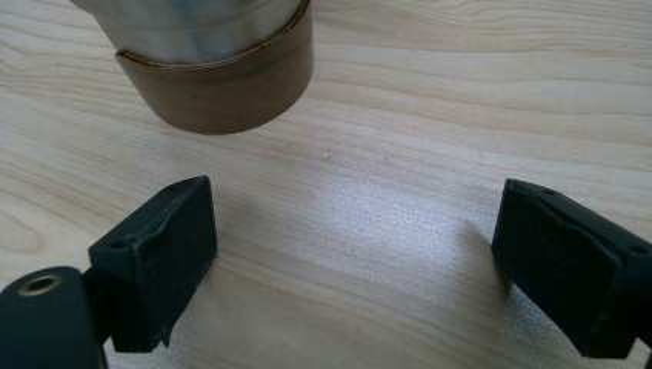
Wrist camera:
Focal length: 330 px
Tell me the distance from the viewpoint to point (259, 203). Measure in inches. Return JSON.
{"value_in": 4.2}
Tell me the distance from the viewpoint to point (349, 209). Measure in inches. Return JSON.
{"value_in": 4.2}
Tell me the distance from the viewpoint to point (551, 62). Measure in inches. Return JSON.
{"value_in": 5.3}
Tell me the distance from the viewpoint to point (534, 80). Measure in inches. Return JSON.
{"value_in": 5.2}
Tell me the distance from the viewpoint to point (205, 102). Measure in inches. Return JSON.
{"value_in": 4.1}
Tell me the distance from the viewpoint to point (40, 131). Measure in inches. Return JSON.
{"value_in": 4.7}
